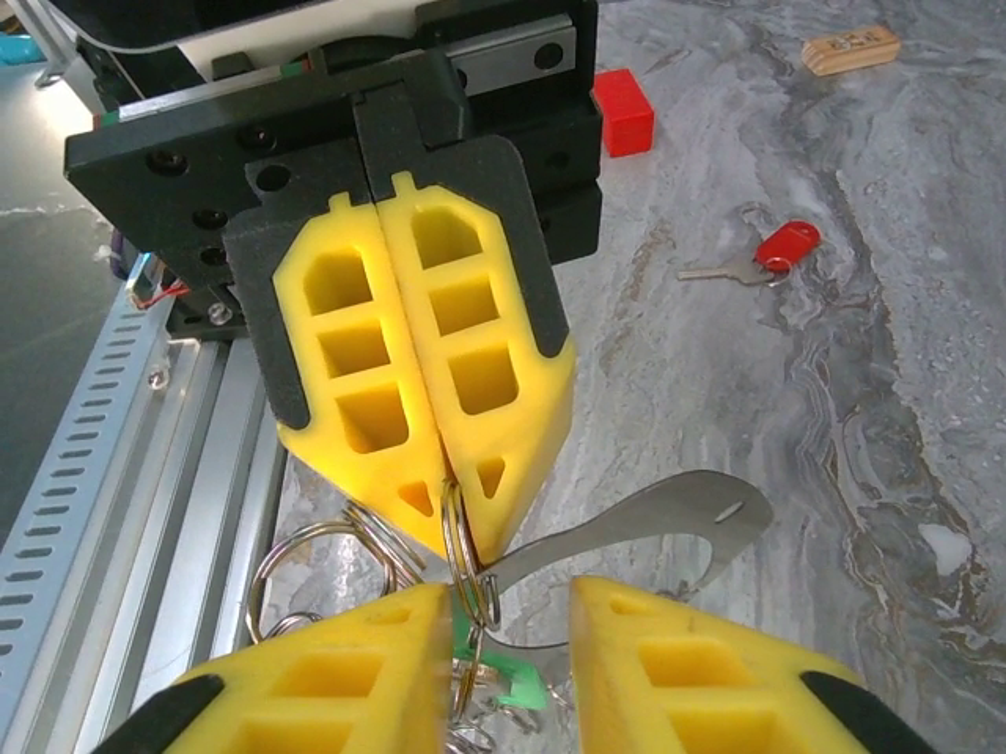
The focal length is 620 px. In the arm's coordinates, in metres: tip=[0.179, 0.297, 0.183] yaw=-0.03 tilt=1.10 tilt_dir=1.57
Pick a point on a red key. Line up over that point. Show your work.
Red key: at (782, 247)
Spot straight below the gripper: (542, 749)
Error right in the picture ≈ 0.151 m
Error up in the picture ≈ 0.243 m
Picture right, in the arm's axes = (cos(yaw), sin(yaw)) = (cos(-0.03), sin(-0.03)) = (1.000, -0.030)
Picture up, in the arm's axes = (-sin(yaw), cos(yaw)) = (0.030, 1.000)
Move = error right × picture right + error up × picture up = 0.151 × (1.000, -0.030) + 0.243 × (0.030, 1.000) = (0.158, 0.238) m
New position = tip + move = (0.179, 0.297) + (0.158, 0.238) = (0.337, 0.535) m
Length of the move = √(0.158² + 0.238²) = 0.286 m
Already lined up (within 0.02 m)? 0.286 ≥ 0.02, so no
